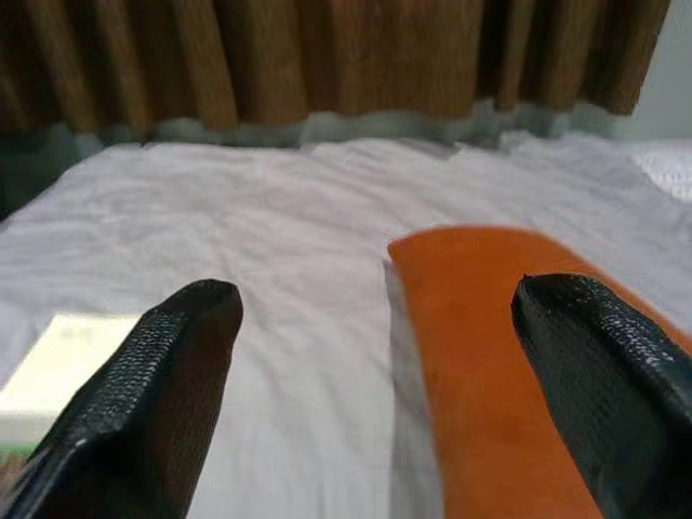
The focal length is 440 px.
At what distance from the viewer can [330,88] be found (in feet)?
3.304

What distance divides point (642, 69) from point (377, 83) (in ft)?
1.856

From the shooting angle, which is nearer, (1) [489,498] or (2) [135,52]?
(1) [489,498]

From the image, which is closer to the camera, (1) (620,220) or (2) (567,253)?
(2) (567,253)

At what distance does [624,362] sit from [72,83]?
1.093m

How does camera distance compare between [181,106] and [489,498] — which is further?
[181,106]

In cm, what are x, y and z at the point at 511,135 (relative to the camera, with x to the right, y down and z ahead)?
(38.5, -29.8, 104.9)

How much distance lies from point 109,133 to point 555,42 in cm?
99.4

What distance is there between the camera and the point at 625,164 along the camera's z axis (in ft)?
2.923

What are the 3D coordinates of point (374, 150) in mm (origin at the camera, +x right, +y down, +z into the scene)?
(54, -252, 1015)

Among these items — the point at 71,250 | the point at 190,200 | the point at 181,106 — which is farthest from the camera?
the point at 181,106

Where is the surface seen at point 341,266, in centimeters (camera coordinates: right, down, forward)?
(-1.5, 1.0, 64.9)

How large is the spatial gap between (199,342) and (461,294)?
0.361 m

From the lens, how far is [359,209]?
2.640ft

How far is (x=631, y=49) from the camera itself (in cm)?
91.6

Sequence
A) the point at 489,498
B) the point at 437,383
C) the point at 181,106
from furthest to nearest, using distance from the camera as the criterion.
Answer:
1. the point at 181,106
2. the point at 437,383
3. the point at 489,498

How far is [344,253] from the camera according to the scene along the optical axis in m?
0.680

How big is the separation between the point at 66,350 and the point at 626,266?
28.52 inches

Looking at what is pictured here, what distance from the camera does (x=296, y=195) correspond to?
2.780 feet

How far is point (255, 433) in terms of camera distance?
408mm

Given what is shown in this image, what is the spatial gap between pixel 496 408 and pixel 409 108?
85.9cm

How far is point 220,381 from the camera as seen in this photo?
87 millimetres

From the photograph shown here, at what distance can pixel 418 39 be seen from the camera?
905 millimetres
